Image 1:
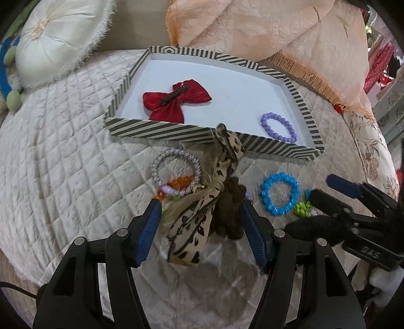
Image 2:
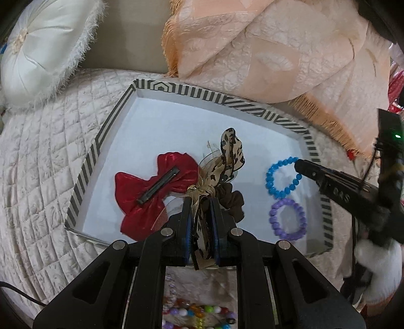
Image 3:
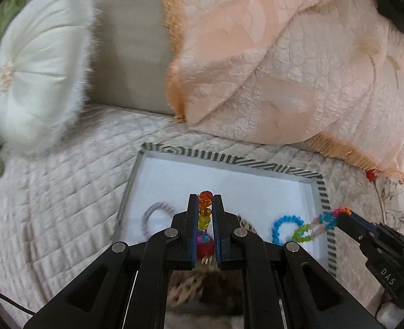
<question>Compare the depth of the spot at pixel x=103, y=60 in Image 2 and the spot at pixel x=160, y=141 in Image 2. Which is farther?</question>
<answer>the spot at pixel x=103, y=60 in Image 2</answer>
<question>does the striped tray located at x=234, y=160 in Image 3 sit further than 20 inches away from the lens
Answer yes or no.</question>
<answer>no</answer>
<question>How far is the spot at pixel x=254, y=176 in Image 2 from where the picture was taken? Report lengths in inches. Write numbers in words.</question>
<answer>eight inches</answer>
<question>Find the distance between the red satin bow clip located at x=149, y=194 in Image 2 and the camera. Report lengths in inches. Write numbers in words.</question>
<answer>six inches</answer>
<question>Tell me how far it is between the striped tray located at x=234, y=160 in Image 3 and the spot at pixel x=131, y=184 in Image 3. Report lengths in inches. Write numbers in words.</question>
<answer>six inches</answer>
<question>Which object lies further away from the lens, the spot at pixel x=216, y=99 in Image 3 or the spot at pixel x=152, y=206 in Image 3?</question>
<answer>the spot at pixel x=216, y=99 in Image 3</answer>
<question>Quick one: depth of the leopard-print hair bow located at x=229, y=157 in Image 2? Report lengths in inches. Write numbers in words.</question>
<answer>six inches</answer>
